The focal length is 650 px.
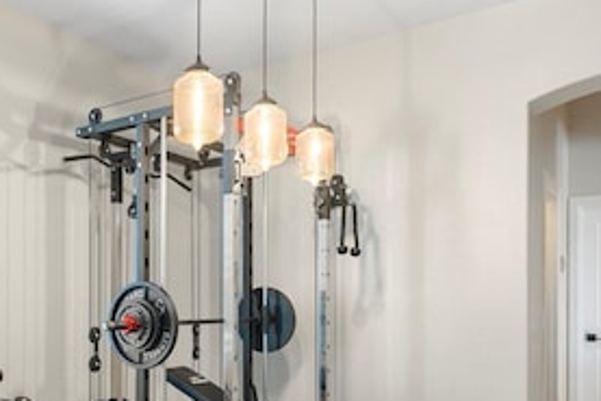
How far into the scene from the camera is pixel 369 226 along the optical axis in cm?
465

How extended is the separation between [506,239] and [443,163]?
2.05 ft

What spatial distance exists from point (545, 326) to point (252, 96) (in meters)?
2.79

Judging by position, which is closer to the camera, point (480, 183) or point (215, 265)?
point (480, 183)

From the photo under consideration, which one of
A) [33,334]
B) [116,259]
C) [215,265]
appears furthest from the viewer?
[215,265]

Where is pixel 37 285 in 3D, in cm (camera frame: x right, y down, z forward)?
(-165, 52, 385)

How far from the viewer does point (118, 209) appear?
4503 mm

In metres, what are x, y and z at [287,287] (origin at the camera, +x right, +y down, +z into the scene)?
(-0.11, 0.66, 4.90)

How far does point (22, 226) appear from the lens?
3.80 metres

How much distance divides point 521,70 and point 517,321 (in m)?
1.49

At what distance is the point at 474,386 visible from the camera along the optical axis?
4.19 metres

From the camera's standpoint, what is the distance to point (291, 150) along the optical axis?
4533 millimetres

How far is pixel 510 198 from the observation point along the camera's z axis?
4.24m

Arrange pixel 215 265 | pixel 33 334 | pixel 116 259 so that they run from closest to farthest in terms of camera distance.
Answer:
pixel 33 334
pixel 116 259
pixel 215 265

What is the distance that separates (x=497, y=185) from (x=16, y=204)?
2926mm

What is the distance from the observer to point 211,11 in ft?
13.9

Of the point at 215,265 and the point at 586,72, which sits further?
the point at 215,265

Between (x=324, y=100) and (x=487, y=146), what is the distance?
119 cm

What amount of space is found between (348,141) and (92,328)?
2.19 meters

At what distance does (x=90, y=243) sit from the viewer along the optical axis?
14.2 feet

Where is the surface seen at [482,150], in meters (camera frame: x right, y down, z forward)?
(1.07, -0.27, 4.36)

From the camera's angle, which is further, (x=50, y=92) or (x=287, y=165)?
(x=287, y=165)

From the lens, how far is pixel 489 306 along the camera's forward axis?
13.8 feet
